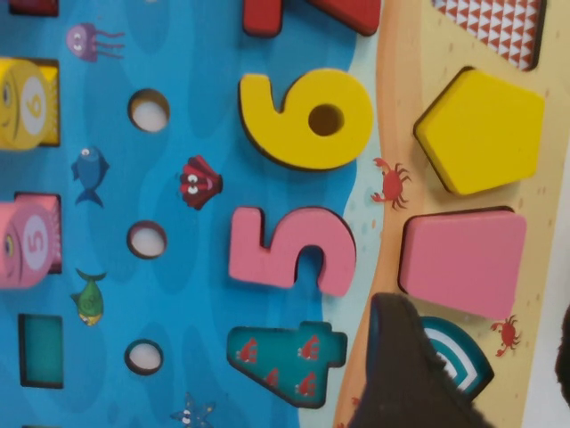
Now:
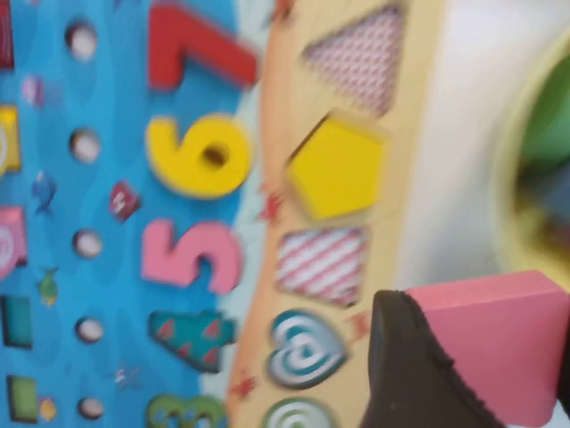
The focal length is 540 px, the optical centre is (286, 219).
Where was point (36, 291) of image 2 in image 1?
[73, 307]
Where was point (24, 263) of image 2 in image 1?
[58, 270]
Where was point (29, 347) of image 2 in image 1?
[58, 385]
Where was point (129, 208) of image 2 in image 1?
[205, 192]
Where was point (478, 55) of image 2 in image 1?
out of view
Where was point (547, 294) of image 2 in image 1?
out of view
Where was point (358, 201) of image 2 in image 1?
[513, 171]
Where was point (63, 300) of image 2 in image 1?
[107, 320]
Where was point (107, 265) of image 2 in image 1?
[171, 269]
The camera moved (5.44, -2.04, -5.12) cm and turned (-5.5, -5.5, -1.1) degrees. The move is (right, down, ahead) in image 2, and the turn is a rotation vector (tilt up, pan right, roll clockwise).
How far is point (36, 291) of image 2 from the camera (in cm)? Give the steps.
Same point in image 1: (73, 307)
Lens distortion: small
With the camera's turn undone = (73, 307) rotated by (5.5, 5.5, 1.1) degrees = (132, 249)
Shift in x = 132 − 36 = 96 px
Pixels from centre = 132 − 286 = -154 px
Depth = (focal length × move right − pixels from centre × move ahead) / shift = (540 × 5.44 − (-154) × (-5.12)) / 96 = (2937.6 − 788.48) / 96 = 2149.12 / 96 = 22.4 cm
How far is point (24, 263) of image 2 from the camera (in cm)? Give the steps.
Same point in image 1: (58, 270)
Lens distortion: small
With the camera's turn undone = (58, 270) rotated by (5.5, 5.5, 1.1) degrees = (117, 213)
Shift in x = 117 − 24 = 93 px
Pixels from centre = 117 − 286 = -169 px
Depth = (focal length × move right − pixels from centre × move ahead) / shift = (540 × 5.44 − (-169) × (-5.12)) / 93 = (2937.6 − 865.28) / 93 = 2072.32 / 93 = 22.3 cm
